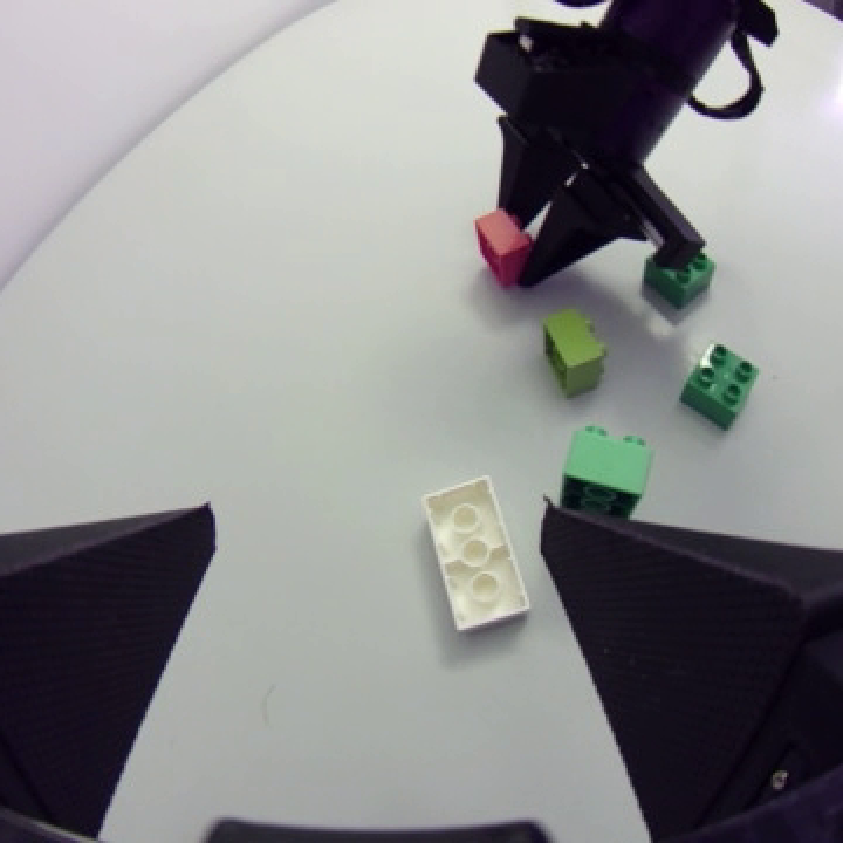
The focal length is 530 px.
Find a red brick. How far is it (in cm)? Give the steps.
Location: (504, 244)
Edge pixels: (489, 212), (520, 273)
Size in pixels = √((520 − 489)² + (273 − 212)²) = 68 px
Physical size ≈ 3.9 cm
Distance = focal length × physical size / size in pixels = 530 × 3.9 / 68 = 30.4 cm
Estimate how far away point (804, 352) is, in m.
0.229
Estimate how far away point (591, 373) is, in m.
0.245
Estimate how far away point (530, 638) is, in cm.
20.9
